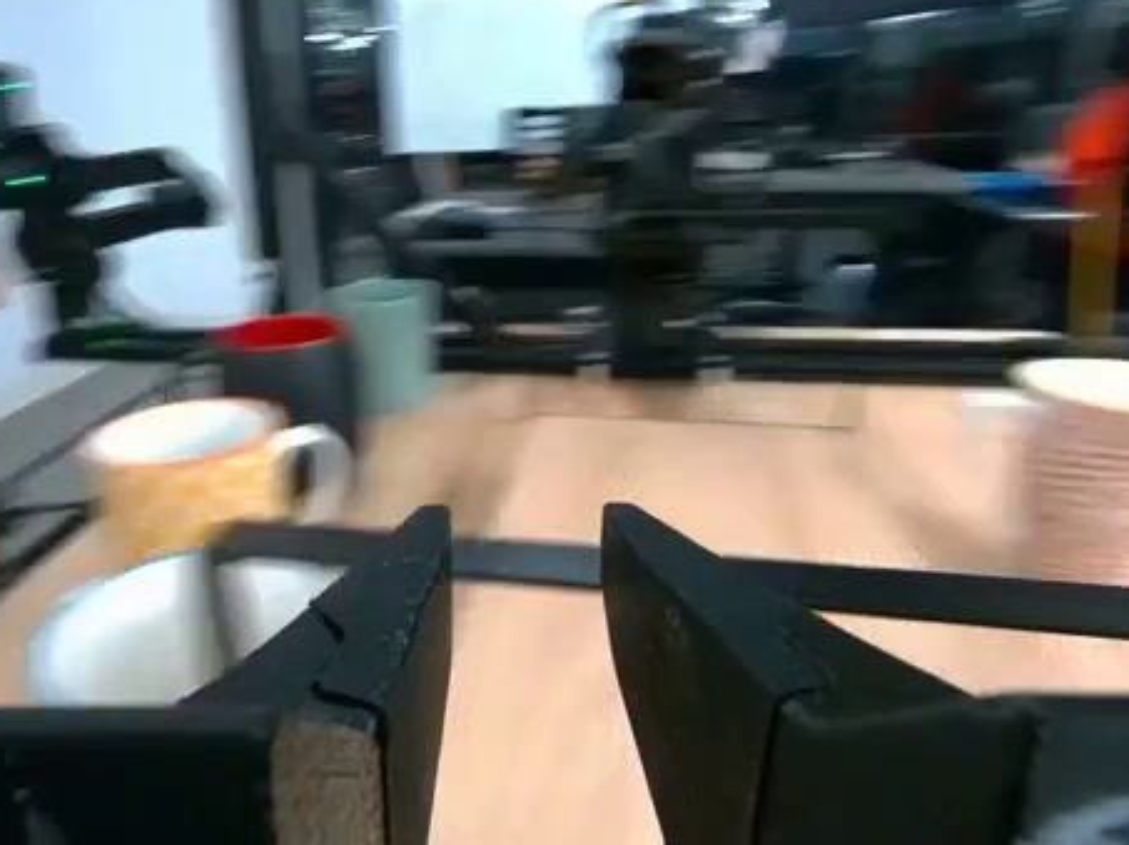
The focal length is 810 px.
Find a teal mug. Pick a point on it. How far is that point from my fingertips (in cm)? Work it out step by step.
Where the fingertips would meet: at (532, 537), depth ≈ 10.9 cm
Teal mug: at (385, 307), depth ≈ 65.9 cm
Ahead = object depth − fingertip depth = 65.9 − 10.9 = 55.0 cm
Right of the fingertips ≈ -6.6 cm
Down from the fingertips ≈ -9.3 cm
Distance = √(ahead² + right² + down²) = √(55.0² + (-6.6)² + (-9.3)²) = 56.2 cm
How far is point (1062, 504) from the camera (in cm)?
39.4
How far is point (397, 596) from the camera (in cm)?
7.6
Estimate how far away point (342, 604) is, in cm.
7.4
